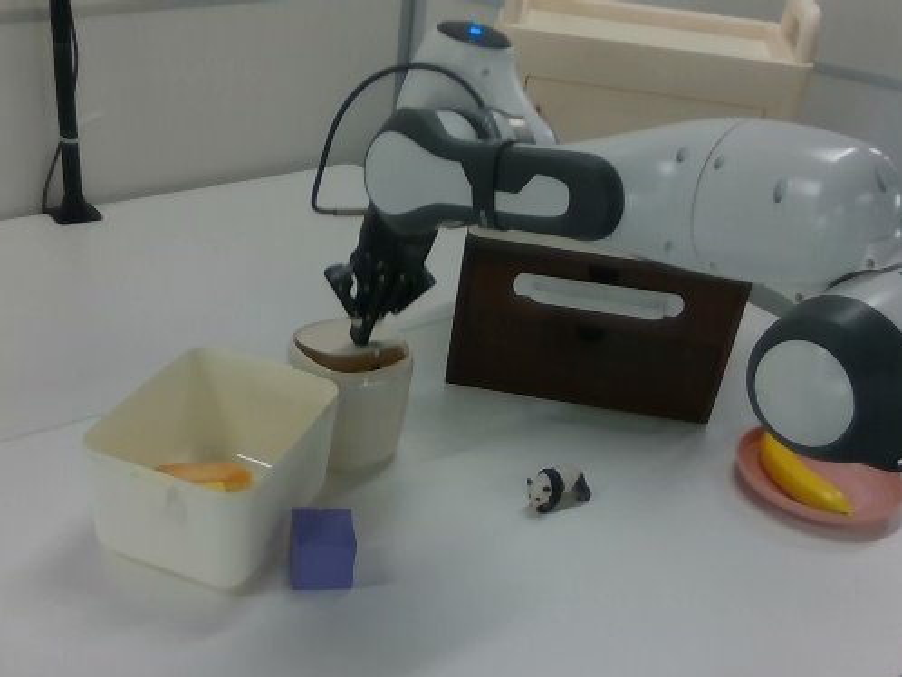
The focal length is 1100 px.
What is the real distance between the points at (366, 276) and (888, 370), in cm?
59.3
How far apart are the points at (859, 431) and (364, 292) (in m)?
0.61
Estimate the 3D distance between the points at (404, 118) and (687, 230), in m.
0.26
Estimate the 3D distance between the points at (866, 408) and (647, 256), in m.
0.22
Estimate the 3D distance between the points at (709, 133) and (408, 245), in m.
0.38
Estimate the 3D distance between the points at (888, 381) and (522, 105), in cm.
44.0
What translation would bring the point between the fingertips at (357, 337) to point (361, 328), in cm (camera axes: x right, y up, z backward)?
0.4, 0.8, 2.1
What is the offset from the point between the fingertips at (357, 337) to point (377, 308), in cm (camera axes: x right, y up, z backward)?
2.2, 2.7, 3.8
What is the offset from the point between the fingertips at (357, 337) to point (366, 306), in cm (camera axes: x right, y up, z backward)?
1.0, 2.8, 5.0
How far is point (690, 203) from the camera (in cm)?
74.8
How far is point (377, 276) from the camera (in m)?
1.12
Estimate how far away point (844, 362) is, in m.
0.64
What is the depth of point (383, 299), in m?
1.16
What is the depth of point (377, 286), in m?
1.14
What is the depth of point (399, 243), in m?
1.08
